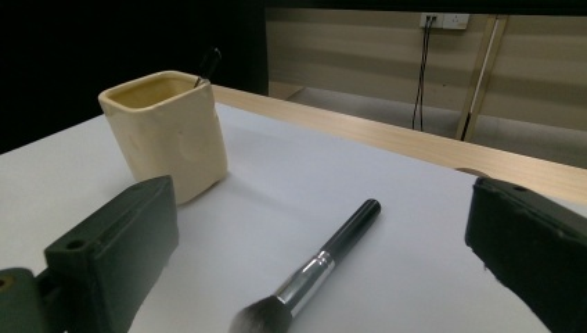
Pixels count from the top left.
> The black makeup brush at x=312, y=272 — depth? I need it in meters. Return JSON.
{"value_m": 0.210}
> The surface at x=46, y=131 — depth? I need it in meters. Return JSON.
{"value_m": 0.745}
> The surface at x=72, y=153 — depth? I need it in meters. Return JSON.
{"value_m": 0.408}
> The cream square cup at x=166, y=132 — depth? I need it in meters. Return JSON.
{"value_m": 0.254}
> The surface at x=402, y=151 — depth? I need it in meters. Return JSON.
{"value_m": 0.389}
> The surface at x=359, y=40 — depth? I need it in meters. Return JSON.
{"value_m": 1.381}
